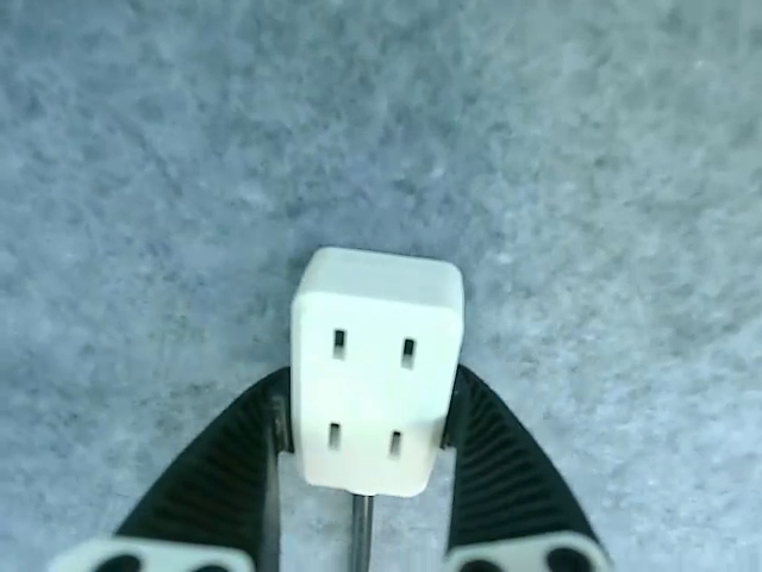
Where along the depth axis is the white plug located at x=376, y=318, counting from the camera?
Estimated at 9.1 cm.
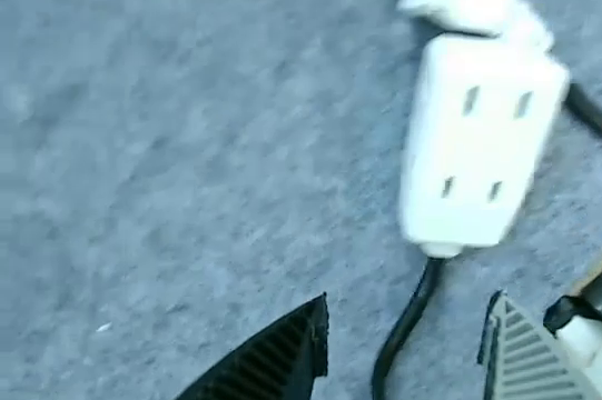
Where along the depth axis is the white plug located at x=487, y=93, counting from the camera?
Estimated at 12.0 cm.
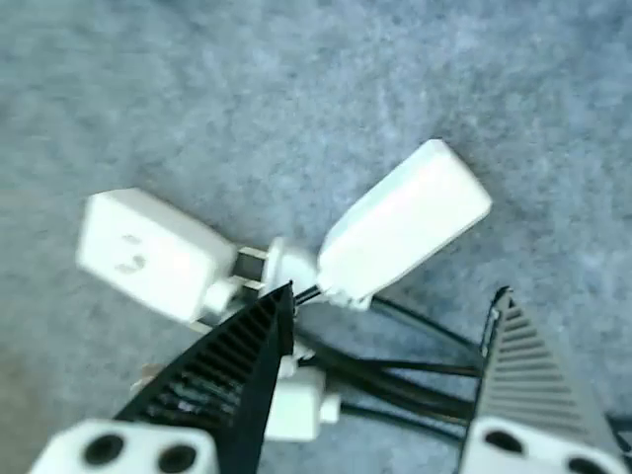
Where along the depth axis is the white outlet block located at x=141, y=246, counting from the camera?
Estimated at 14.7 cm.
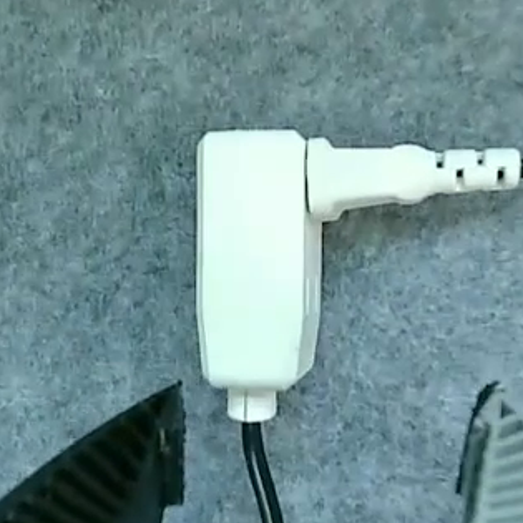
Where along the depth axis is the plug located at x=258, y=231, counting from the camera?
Estimated at 13.8 cm.
